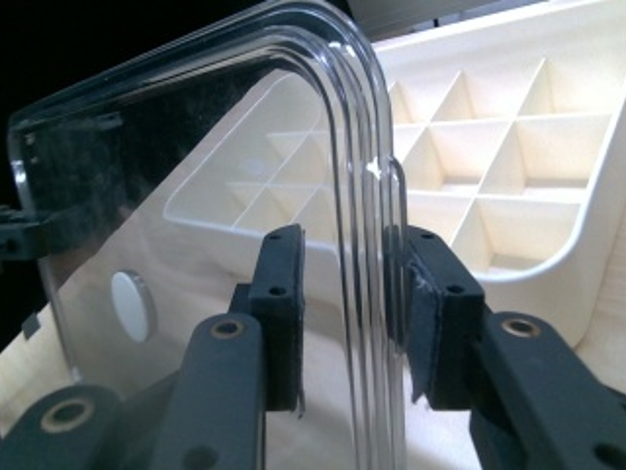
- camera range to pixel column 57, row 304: 30.4 cm
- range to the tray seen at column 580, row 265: 15.8 cm
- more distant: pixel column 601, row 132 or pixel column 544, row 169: pixel column 544, row 169
